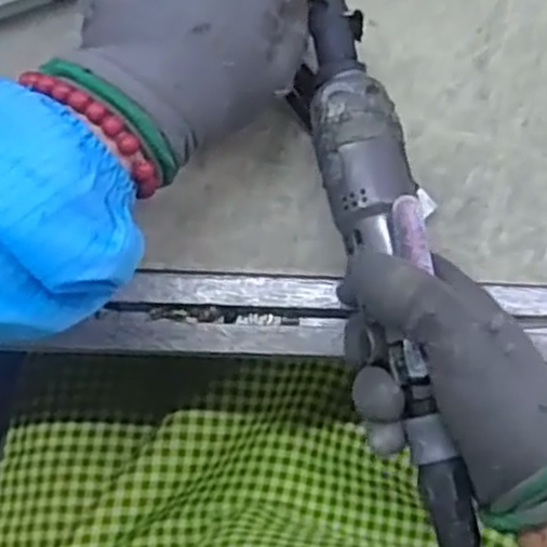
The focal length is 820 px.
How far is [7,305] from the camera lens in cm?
30.9

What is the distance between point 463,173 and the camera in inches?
16.96

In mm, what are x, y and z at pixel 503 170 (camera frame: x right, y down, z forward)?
(124, -56, 430)

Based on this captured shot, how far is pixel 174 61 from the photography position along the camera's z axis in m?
0.342

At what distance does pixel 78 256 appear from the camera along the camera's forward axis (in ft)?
0.998

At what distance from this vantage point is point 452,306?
12.85 inches

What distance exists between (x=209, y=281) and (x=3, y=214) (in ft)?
0.494

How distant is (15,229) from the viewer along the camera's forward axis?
0.294 meters

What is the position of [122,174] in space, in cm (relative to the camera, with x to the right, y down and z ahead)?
(-5.8, -3.9, 33.0)

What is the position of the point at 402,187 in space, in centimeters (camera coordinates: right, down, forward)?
(5.9, -3.9, 36.9)

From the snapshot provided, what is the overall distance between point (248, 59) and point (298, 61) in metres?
0.046

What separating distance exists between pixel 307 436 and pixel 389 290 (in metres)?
0.259

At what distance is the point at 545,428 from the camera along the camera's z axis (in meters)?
0.319

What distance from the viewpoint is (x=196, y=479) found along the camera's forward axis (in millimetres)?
532

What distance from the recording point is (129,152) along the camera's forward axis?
1.079 ft
